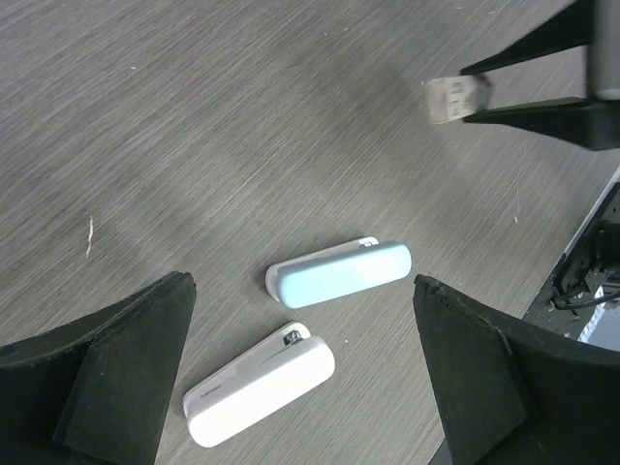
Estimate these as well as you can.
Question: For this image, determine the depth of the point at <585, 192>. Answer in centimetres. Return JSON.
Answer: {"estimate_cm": 49.4}

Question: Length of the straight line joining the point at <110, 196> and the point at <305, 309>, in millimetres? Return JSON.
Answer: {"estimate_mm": 166}

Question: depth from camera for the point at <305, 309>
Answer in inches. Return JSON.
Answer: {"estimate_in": 12.3}

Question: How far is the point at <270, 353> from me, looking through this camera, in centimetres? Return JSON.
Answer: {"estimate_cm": 28.1}

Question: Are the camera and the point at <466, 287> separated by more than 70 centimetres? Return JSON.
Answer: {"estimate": false}

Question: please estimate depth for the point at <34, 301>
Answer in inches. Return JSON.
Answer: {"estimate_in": 8.9}

